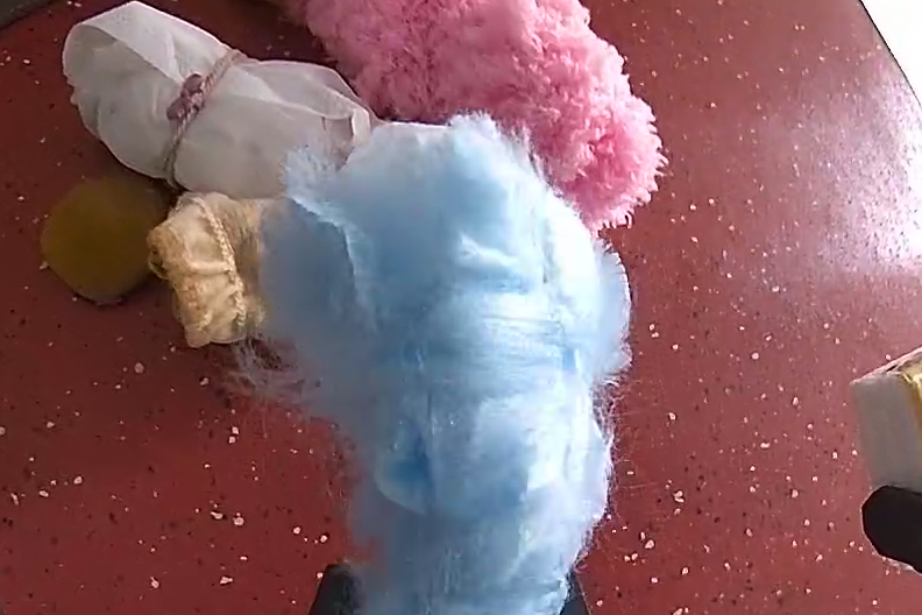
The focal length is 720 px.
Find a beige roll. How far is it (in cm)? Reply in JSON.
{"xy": [212, 281], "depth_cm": 20.1}
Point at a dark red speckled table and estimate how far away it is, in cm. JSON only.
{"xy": [736, 94], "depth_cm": 33.4}
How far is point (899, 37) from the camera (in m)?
1.250
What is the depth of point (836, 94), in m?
0.355
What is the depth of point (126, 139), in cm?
22.2
